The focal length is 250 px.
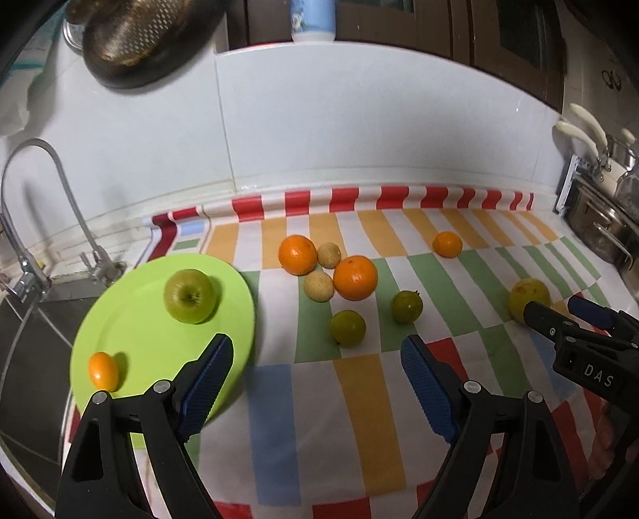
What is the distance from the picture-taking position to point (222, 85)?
229 mm

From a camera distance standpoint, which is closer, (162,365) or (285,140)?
(162,365)

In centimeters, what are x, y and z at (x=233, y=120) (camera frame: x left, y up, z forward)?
(11.0, 19.8, 26.5)

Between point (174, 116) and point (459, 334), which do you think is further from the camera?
point (174, 116)

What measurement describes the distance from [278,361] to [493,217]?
41.6 cm

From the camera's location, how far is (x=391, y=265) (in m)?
0.265

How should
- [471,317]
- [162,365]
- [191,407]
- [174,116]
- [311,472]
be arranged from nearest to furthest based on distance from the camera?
[191,407]
[311,472]
[162,365]
[471,317]
[174,116]

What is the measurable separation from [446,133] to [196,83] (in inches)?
14.48

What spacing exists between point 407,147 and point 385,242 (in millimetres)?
159

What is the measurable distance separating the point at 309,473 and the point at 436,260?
254 mm

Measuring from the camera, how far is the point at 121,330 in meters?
0.198

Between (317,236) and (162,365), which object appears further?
(317,236)

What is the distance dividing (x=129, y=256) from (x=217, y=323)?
249mm

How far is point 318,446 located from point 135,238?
0.412 metres

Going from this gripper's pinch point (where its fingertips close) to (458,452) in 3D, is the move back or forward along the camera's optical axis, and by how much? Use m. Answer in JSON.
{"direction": "back", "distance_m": 0.089}

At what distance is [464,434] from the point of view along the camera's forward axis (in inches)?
1.88

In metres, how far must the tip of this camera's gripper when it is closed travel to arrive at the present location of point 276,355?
0.075

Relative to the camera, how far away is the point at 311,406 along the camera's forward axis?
0.515 ft

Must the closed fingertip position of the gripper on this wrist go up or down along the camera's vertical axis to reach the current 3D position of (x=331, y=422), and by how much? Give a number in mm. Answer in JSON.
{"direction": "down", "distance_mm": 71}

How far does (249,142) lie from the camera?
291mm

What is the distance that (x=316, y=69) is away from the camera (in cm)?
23.2

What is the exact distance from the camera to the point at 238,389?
6.55 inches

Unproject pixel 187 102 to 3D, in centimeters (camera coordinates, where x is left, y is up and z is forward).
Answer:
(17.1, 22.2, 23.4)

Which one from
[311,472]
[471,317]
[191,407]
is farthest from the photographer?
[471,317]

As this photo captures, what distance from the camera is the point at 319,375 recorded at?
17.6 centimetres

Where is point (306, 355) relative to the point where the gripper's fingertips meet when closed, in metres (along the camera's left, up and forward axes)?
(0.008, -0.034, 0.059)

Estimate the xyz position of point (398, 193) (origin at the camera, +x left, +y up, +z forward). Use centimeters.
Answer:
(-12.1, 11.5, 33.5)
